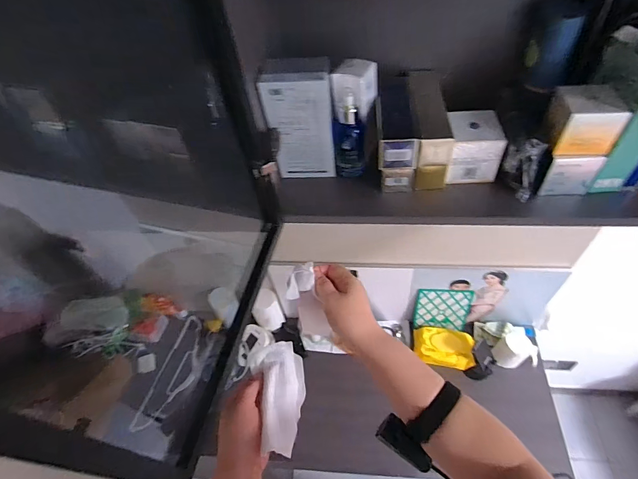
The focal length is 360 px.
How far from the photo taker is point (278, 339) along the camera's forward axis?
130.2 centimetres

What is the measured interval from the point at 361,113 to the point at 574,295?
1.74 meters

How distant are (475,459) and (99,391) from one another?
1297 millimetres

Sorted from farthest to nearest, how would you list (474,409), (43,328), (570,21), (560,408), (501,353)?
(560,408), (43,328), (501,353), (570,21), (474,409)

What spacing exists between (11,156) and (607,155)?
3.311ft

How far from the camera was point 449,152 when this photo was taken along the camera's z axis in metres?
0.51

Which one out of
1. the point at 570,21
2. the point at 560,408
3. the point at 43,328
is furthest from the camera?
the point at 560,408

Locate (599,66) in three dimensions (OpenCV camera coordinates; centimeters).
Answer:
(40.7, -25.0, 51.2)

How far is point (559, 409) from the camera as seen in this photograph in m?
1.85

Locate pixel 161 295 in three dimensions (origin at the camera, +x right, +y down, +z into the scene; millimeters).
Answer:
(-583, 213, 1390)

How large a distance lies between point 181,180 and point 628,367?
2.03m

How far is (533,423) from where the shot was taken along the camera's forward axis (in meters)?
1.07

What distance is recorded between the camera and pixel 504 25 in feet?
1.76

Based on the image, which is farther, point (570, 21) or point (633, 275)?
point (633, 275)

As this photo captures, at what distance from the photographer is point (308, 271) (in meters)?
0.47

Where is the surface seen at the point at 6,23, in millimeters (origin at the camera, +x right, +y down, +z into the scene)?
(-493, -341, 620)

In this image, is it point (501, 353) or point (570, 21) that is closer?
point (570, 21)

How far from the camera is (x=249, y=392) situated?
18.75 inches

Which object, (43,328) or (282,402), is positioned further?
(43,328)

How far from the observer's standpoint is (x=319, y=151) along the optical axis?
573 millimetres

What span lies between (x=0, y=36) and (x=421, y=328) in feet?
4.12

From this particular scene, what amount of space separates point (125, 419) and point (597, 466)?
213.9cm

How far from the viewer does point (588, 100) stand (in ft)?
1.49
